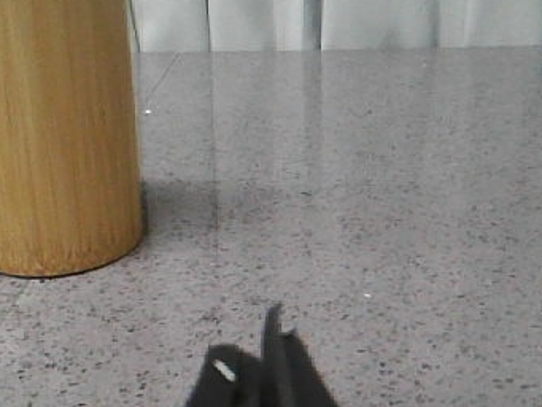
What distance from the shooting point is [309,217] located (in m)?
0.405

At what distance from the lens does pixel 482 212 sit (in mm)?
405

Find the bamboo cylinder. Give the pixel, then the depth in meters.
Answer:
[40,112], 0.318 meters

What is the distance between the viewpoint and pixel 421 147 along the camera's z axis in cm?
49.9

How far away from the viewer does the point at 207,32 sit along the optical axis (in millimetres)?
760

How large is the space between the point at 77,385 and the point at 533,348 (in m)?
0.166

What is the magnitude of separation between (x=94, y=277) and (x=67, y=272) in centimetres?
1.2

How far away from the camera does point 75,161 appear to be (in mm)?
332

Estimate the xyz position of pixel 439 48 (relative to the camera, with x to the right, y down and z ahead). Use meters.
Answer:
(0.161, -0.149, 0.756)

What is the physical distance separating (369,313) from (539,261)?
0.091m

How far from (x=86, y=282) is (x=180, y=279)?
0.135 ft

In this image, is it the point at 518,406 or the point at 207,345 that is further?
the point at 207,345

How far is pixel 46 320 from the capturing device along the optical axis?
1.033 ft

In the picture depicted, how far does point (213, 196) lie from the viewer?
1.415ft

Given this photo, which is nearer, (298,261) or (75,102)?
(75,102)

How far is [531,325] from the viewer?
308 millimetres

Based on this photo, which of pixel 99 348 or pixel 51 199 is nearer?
pixel 99 348

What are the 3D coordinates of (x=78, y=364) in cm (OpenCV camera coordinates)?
(-7.1, 5.9, 28.7)
